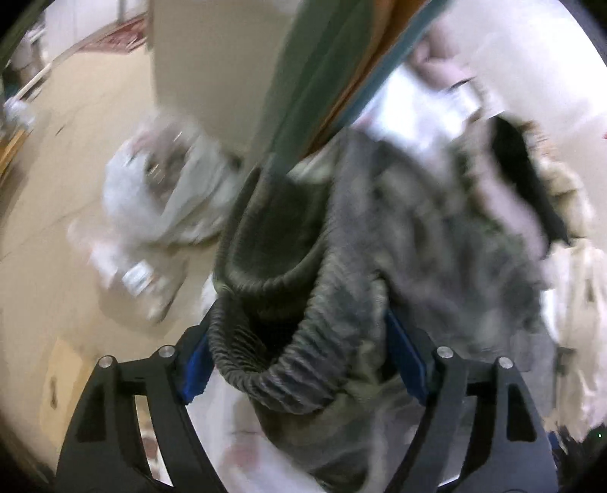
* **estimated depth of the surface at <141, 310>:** 44.3 centimetres
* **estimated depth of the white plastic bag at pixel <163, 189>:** 43.2 centimetres
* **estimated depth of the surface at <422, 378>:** 6.0 centimetres
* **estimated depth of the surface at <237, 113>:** 40.9 centimetres
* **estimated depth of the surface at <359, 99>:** 14.8 centimetres
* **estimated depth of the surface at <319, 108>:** 15.6 centimetres
